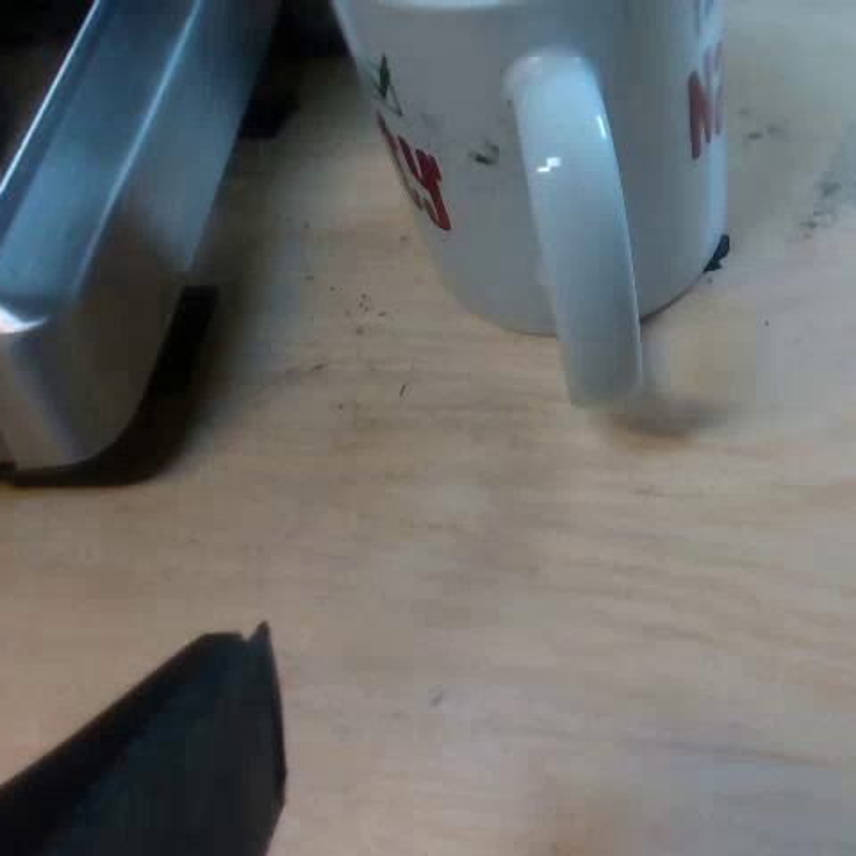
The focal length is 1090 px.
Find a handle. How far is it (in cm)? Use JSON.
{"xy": [550, 88], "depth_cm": 19.9}
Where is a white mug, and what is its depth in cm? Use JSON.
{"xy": [553, 134], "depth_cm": 19.3}
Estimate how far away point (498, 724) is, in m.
0.22
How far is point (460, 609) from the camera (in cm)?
23.7
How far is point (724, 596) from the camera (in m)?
0.23
